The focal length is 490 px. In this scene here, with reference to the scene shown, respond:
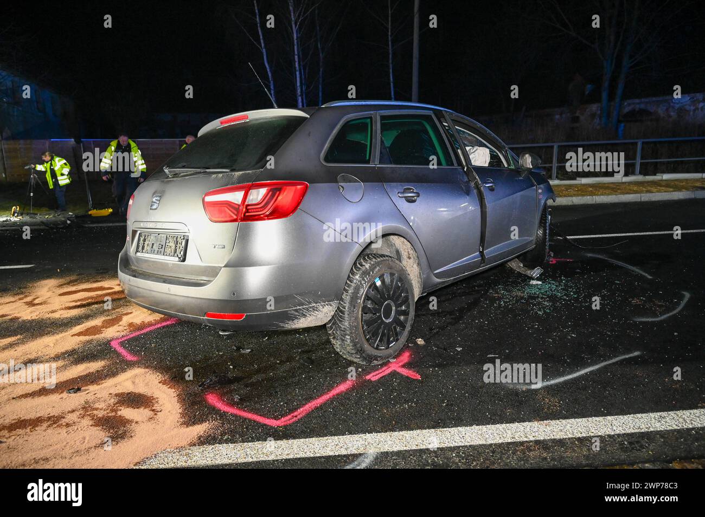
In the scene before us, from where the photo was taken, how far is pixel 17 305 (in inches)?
189

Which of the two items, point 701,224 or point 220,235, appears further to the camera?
point 701,224

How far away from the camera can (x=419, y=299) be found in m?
4.81

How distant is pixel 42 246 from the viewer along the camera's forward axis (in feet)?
26.3

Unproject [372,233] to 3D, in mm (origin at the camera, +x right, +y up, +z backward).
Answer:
(134, 166, -3215)

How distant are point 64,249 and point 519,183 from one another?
6.82 m

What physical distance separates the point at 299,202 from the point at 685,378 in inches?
105

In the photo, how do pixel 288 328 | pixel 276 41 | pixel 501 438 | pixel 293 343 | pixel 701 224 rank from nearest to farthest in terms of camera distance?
pixel 501 438, pixel 288 328, pixel 293 343, pixel 701 224, pixel 276 41

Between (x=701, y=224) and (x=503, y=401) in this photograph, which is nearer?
(x=503, y=401)

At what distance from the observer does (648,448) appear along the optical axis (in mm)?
2395

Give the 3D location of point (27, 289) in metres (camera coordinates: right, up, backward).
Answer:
(-3.59, -0.34, -5.41)

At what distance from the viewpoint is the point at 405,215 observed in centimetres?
345

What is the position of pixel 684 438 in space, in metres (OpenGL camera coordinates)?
(1.67, -0.91, -2.47)

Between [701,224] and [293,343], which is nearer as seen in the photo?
[293,343]

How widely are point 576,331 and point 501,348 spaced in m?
0.76

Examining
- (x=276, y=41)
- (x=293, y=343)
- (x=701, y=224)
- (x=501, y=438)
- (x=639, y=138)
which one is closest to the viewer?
(x=501, y=438)

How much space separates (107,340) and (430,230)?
2.70 meters

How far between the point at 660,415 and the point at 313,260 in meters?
2.11

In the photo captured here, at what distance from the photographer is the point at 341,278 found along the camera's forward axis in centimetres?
309

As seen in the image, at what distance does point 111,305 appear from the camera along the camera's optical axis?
4750mm

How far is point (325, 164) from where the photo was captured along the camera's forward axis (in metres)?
3.08

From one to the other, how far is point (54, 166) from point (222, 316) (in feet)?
41.8

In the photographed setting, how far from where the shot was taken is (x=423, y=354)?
356 centimetres
